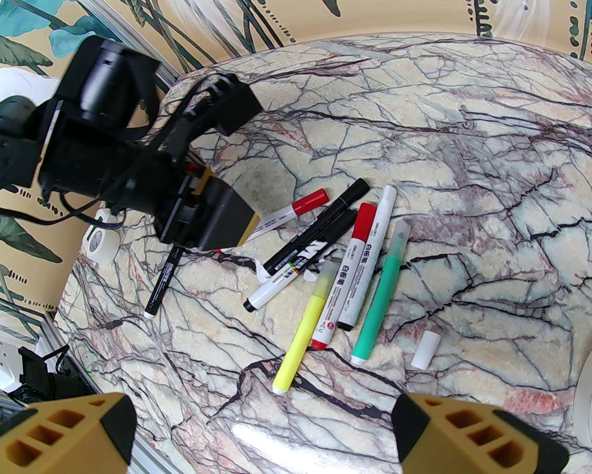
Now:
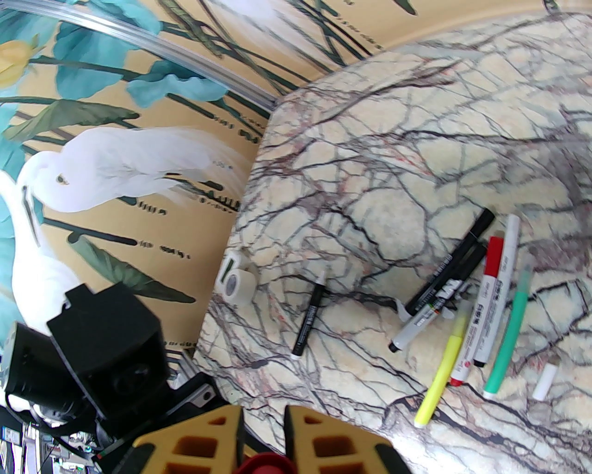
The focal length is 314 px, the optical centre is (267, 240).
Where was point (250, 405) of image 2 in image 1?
[104, 368]
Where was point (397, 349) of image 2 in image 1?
[252, 308]
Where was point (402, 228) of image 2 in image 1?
[270, 194]
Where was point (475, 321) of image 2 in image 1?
[340, 282]
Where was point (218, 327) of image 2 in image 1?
[78, 288]
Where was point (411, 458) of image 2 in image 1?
[273, 429]
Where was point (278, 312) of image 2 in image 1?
[137, 271]
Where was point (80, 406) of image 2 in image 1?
moved
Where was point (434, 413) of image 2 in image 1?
[295, 379]
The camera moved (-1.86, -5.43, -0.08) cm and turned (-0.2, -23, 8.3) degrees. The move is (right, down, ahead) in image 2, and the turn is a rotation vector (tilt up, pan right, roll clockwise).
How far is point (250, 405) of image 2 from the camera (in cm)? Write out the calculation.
In image 1: (104, 368)
Lens distortion: too large to triangulate
Depth ≈ 47.1 cm
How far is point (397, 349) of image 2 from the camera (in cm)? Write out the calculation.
In image 1: (252, 308)
Lens distortion: too large to triangulate
Depth ≈ 29.2 cm
